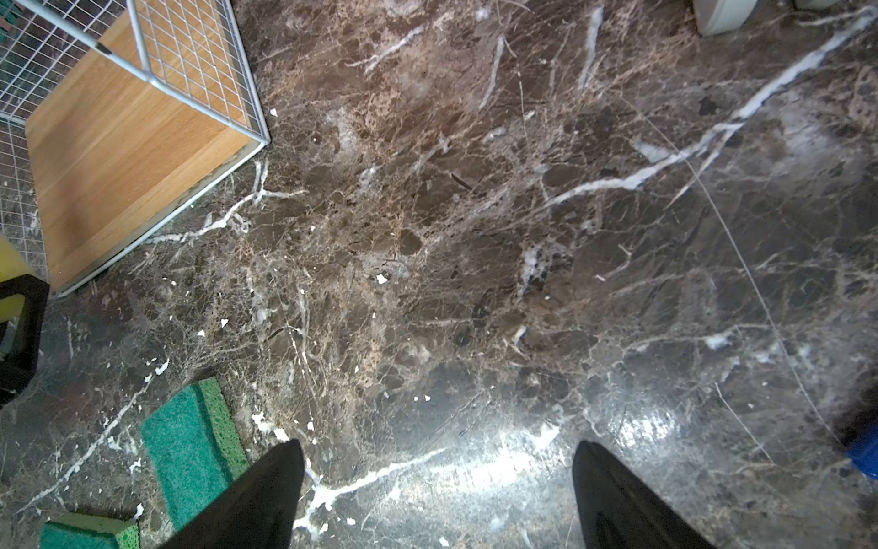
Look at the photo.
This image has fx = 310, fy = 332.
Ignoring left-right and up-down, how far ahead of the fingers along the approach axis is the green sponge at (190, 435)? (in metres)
0.100
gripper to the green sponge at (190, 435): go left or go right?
left
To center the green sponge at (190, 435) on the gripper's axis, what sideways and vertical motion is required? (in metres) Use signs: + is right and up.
(-0.192, -0.119)
